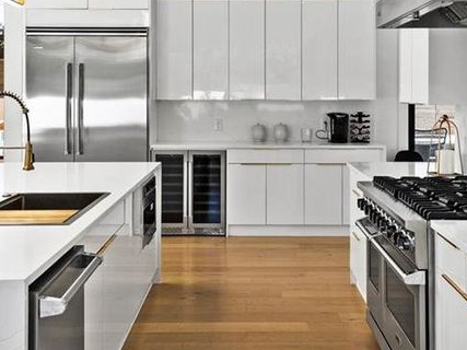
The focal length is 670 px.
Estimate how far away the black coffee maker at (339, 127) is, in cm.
657.4
